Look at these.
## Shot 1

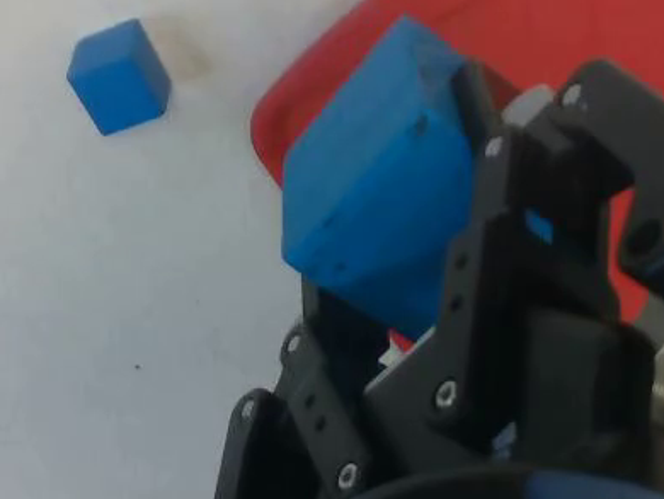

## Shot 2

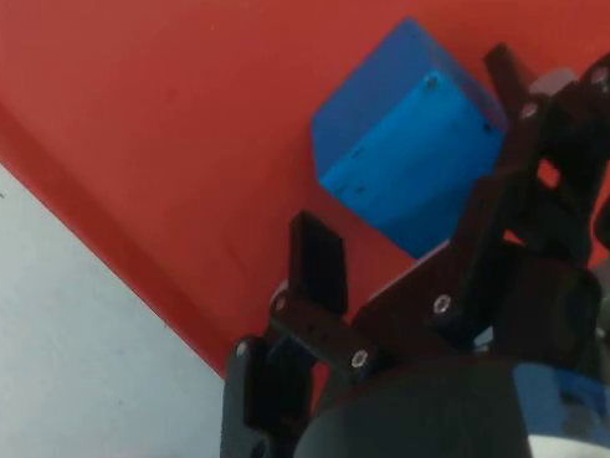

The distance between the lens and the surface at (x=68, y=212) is 28 centimetres.
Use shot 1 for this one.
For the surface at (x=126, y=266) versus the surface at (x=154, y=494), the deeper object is the surface at (x=154, y=494).
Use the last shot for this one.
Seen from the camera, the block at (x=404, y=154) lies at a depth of 22 centimetres.
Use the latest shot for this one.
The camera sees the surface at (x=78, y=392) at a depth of 35 centimetres.
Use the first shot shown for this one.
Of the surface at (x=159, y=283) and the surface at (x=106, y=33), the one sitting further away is the surface at (x=159, y=283).
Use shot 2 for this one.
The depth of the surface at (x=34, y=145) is 28 centimetres.
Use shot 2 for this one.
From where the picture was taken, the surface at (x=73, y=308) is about 32 centimetres away.
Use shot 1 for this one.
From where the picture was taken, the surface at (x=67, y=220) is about 48 centimetres away.
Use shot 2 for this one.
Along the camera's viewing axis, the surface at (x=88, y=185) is 29 centimetres out.
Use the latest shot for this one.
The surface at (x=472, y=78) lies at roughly 25 centimetres from the camera.
